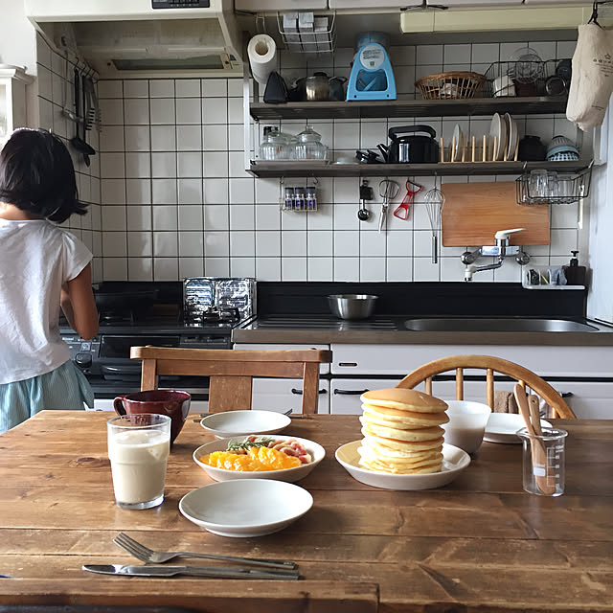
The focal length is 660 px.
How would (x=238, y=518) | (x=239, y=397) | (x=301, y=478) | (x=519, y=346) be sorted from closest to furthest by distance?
(x=238, y=518) < (x=301, y=478) < (x=239, y=397) < (x=519, y=346)

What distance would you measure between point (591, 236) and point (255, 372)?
208 cm

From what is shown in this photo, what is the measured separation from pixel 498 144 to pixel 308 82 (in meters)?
0.88

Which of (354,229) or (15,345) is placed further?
(354,229)

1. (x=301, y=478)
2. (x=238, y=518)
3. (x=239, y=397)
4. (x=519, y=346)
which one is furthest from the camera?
(x=519, y=346)

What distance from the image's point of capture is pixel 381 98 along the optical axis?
2.83 m

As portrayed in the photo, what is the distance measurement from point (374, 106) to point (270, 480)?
230 cm

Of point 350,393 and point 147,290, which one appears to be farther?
point 147,290

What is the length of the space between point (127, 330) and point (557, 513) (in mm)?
2076

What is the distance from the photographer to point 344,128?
124 inches

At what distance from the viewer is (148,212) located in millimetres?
3281

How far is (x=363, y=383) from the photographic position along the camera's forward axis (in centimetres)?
256

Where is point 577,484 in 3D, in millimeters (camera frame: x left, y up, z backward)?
(-415, -273, -1012)

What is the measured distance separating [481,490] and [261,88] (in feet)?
8.19

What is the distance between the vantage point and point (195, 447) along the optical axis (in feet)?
3.93

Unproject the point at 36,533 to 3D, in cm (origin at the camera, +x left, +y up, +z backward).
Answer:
(33, -28, -81)

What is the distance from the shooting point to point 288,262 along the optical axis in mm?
3232

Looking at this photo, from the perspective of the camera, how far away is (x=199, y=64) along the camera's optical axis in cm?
310

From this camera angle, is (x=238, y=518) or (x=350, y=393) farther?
(x=350, y=393)

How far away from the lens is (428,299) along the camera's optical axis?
316 cm

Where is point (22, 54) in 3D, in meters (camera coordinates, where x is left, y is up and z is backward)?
(1.15, 1.02, -2.66)

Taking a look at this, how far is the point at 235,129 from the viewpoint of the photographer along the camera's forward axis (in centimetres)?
321

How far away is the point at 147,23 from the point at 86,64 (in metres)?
0.44
